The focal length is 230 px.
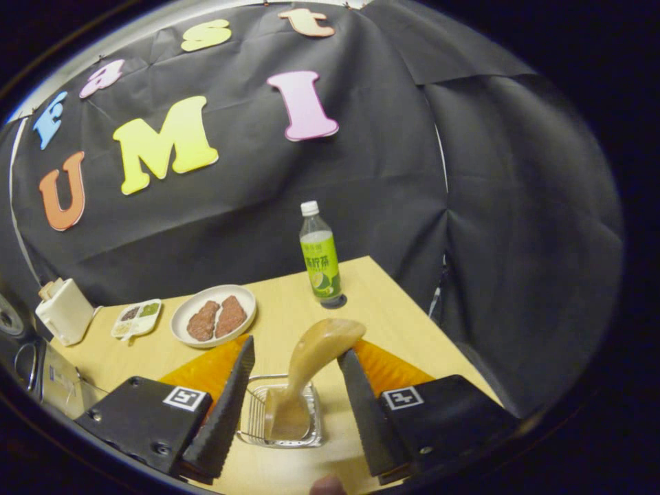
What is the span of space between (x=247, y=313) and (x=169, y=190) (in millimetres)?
469

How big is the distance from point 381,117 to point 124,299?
3.827 ft

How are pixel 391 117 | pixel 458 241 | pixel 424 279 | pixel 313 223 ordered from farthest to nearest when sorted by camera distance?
pixel 424 279 → pixel 458 241 → pixel 391 117 → pixel 313 223

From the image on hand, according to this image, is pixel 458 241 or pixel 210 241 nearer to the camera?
pixel 210 241

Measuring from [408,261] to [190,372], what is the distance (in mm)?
800

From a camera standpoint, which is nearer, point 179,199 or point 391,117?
point 179,199

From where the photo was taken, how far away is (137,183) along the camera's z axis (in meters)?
0.45

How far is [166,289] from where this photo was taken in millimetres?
570

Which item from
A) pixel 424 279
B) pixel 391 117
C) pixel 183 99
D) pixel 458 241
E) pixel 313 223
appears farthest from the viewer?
pixel 424 279

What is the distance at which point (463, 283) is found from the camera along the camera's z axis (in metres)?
0.75

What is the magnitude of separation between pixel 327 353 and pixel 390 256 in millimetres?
676

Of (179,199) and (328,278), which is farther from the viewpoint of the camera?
(179,199)

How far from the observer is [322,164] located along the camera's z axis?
0.60m

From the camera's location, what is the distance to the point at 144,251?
20.08 inches

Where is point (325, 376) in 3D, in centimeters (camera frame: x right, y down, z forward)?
(0.2, 20.2, 25.7)

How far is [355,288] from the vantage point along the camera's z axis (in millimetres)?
453

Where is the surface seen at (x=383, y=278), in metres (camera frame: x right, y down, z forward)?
(0.120, 0.076, 0.469)

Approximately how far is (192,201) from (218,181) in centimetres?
9.9

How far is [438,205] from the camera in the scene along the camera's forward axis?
2.406 feet

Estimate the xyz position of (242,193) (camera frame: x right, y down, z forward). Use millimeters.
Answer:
(-241, -175, 567)

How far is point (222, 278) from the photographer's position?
0.62 meters

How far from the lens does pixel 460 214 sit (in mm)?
699

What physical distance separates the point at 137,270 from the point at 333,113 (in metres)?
0.85
